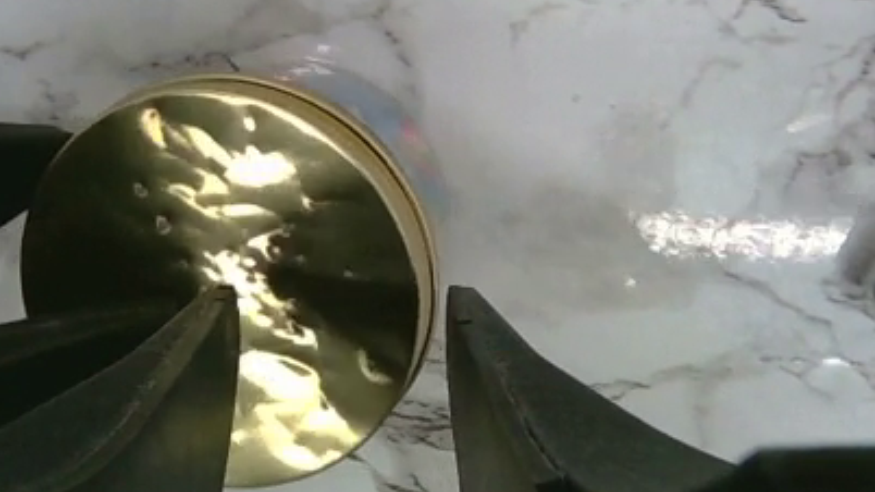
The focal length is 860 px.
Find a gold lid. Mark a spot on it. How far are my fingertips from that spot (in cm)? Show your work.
Where the fingertips would meet: pixel (340, 311), depth ≈ 14.9 cm
Gold lid: pixel (212, 181), depth ≈ 15.9 cm
Ahead = object depth − fingertip depth = 15.9 − 14.9 = 1.0 cm
Right of the fingertips ≈ -2.4 cm
Down from the fingertips ≈ -2.3 cm
Straight-line distance = √(ahead² + right² + down²) = √(1.0² + (-2.4)² + (-2.3)²) = 3.5 cm
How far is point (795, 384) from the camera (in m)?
0.221
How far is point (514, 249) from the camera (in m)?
0.224
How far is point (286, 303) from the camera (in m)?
0.162
